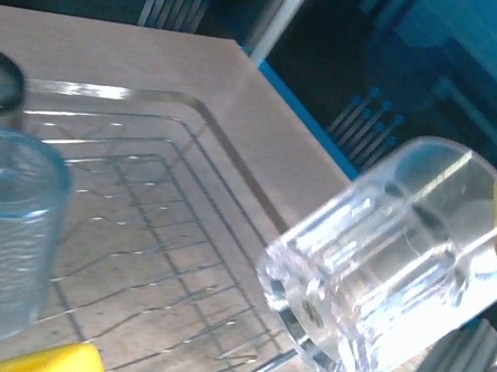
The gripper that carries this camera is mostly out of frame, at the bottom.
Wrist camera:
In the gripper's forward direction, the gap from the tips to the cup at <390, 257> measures 6.5 centimetres.
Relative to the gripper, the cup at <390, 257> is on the right.
